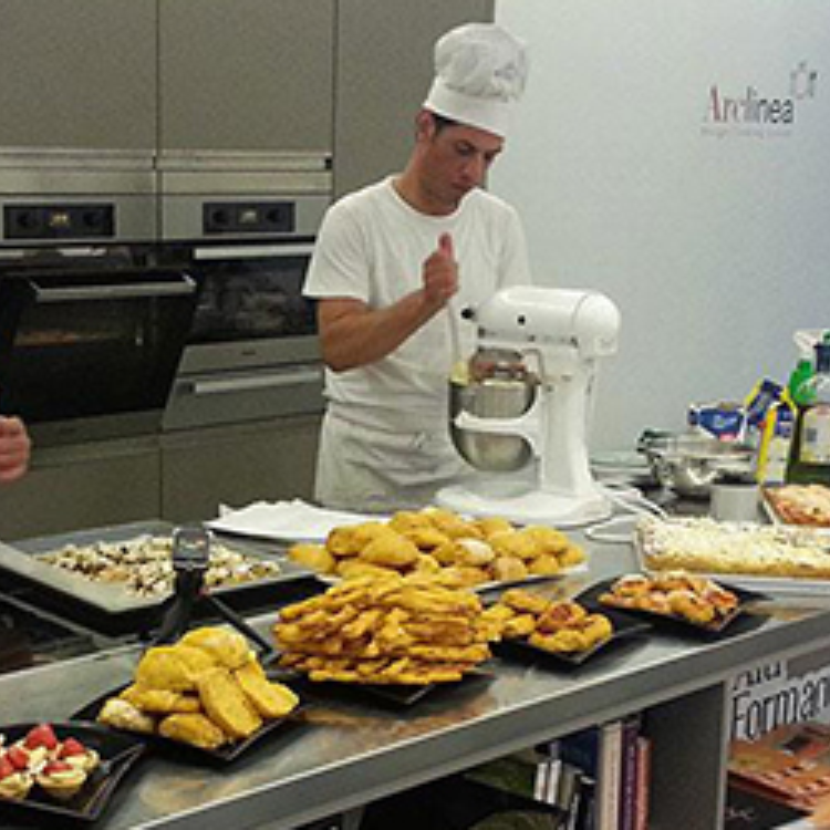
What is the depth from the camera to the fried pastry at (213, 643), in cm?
161.9
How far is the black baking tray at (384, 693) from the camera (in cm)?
167.4
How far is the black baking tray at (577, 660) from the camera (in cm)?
185.0
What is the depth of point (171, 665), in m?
1.58
